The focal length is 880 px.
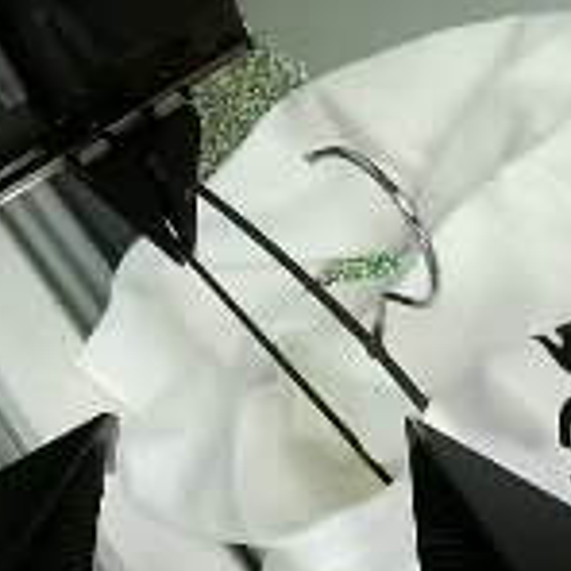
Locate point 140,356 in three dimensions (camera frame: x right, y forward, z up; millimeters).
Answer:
(-93, 565, -46)

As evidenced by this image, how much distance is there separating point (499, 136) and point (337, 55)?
0.138 metres

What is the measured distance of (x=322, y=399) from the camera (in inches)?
19.63

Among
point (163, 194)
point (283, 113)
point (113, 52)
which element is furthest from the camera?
point (283, 113)

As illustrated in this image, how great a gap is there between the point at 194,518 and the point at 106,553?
0.071 m

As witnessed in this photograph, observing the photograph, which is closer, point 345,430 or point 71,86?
point 71,86

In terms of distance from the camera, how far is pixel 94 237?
0.598 metres

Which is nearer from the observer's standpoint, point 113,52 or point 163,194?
point 113,52

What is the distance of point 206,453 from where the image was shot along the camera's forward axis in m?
0.520

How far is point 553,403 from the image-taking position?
1.357 ft

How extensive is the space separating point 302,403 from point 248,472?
52 mm

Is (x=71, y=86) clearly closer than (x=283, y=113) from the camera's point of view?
Yes

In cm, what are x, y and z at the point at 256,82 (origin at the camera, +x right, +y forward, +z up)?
(-1.9, 57.7, 12.9)

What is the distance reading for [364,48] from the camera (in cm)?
56.5

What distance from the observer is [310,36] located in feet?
1.898

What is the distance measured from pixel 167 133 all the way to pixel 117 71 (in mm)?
112

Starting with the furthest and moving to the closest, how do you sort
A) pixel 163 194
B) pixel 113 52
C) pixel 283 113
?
pixel 283 113
pixel 163 194
pixel 113 52

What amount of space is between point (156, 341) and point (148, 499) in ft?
0.329

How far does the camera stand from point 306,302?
532 millimetres

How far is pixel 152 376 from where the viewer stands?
559mm

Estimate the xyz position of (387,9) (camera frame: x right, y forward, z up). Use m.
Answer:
(0.063, 0.565, 0.170)

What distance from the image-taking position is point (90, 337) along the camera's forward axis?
1.902 ft

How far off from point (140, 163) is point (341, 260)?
0.177 m
